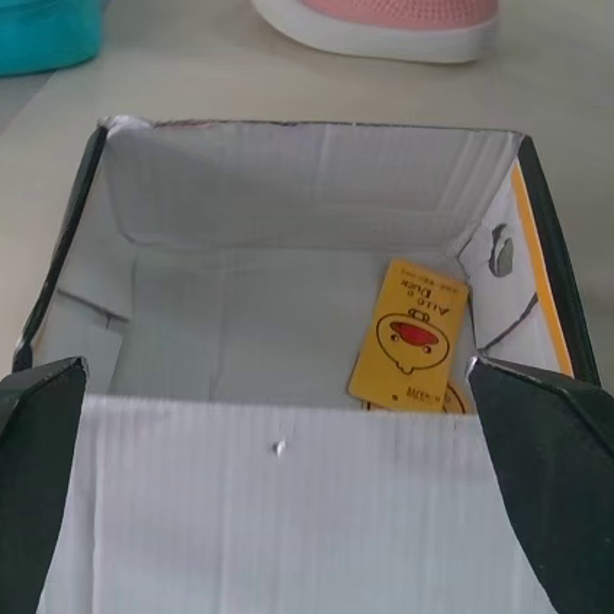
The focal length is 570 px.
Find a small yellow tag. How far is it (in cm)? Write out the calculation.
Position in the image: (404, 362)
Edges: (371, 326), (451, 353)
Apparent size = √((451 - 371)² + (353 - 326)²) = 84 px
Real size ≈ 3.5 cm
Depth = focal length · real size / apparent size = 570 · 3.5 / 84 = 23.8 cm
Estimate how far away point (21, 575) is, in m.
0.071
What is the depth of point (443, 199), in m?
0.246
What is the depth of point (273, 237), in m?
0.266
